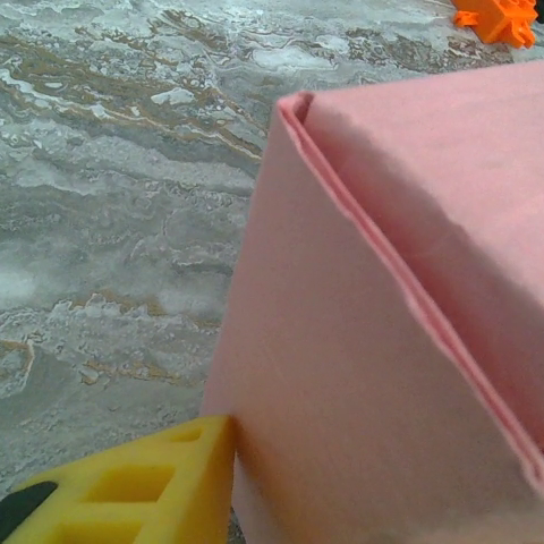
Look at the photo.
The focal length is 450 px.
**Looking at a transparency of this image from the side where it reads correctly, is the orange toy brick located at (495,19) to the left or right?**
right

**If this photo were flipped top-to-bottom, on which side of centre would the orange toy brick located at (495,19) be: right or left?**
right

